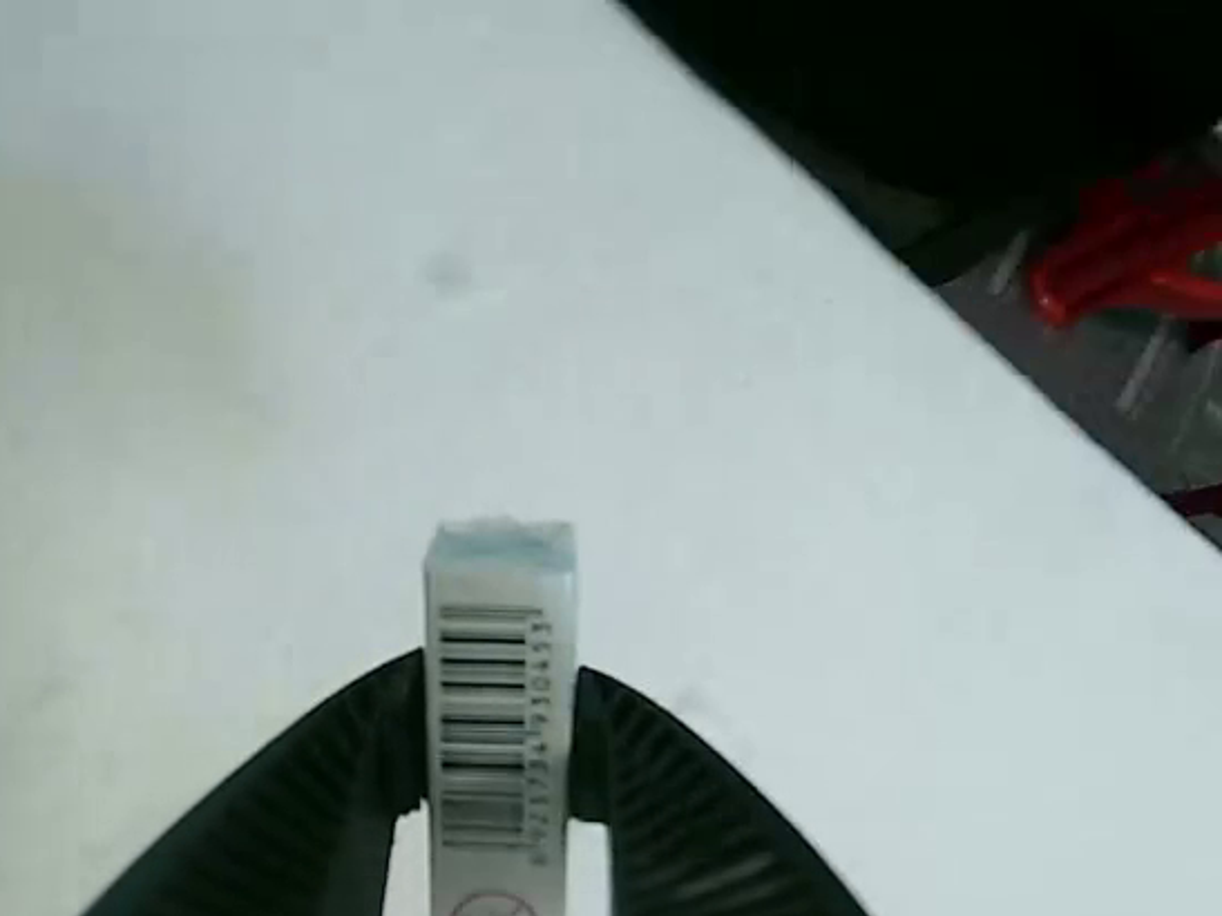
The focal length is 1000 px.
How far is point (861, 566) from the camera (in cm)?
30.7
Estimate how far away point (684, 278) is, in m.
0.304
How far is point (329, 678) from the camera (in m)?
0.257
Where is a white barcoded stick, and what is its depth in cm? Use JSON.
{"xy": [499, 593], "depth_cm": 11.7}
